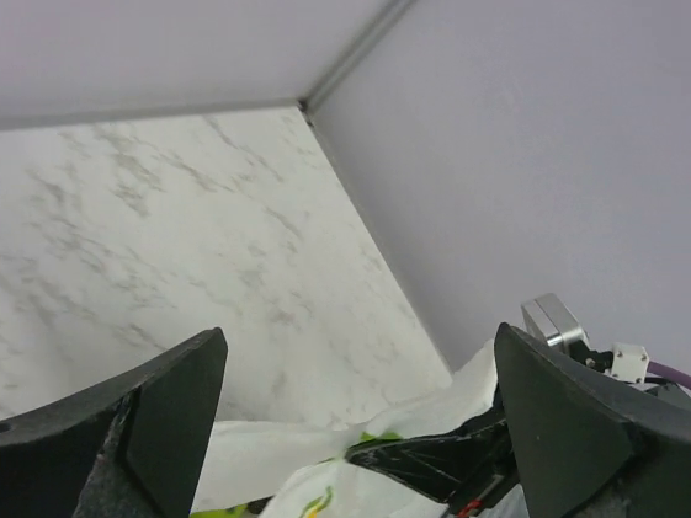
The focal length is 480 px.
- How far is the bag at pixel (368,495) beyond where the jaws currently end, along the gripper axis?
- About 0.8 in.
